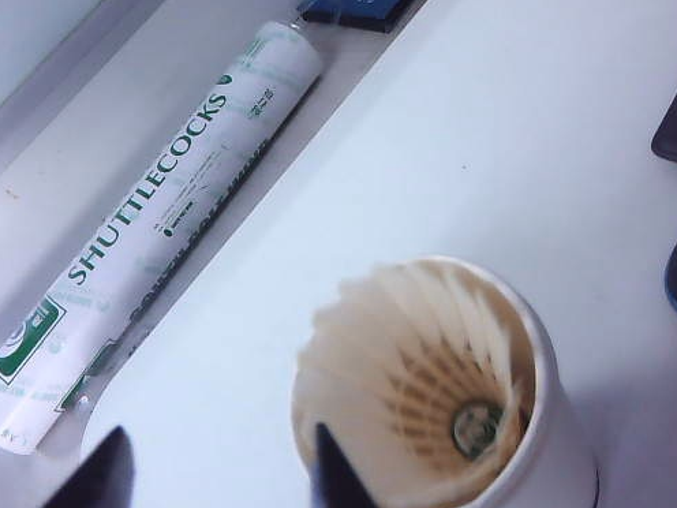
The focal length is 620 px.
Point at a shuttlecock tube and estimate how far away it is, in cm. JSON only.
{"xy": [167, 221], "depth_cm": 49.7}
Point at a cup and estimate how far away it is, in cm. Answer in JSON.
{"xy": [556, 434], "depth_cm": 15.1}
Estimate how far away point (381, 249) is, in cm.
32.7
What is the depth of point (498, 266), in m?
0.281
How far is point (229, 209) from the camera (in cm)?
53.0
